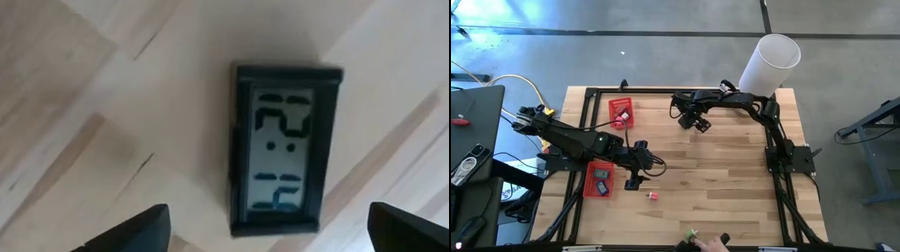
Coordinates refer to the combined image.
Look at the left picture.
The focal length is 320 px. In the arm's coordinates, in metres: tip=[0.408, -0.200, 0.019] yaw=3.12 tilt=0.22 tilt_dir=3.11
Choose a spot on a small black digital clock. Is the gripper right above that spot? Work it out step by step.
Small black digital clock: pixel (281, 151)
Spot straight below the gripper: (270, 204)
Gap right in the image ~ 0.003 m
Gap up in the image ~ 0.019 m
Image right, in the arm's axes = (cos(yaw), sin(yaw)) = (cos(3.12), sin(3.12)) = (-1.000, 0.022)
Image up, in the arm's axes = (-sin(yaw), cos(yaw)) = (-0.022, -1.000)
Move = gap right * image right + gap up * image up = 0.003 * (-1.000, 0.022) + 0.019 * (-0.022, -1.000) = (-0.003, -0.019) m
Target = tip + move = (0.408, -0.200) + (-0.003, -0.019) = (0.405, -0.219) m
Distance to move = sqrt((-0.003)**2 + (-0.019)**2) = 0.019 m
Lined up (within 0.02 m)? 0.019 < 0.02, so yes
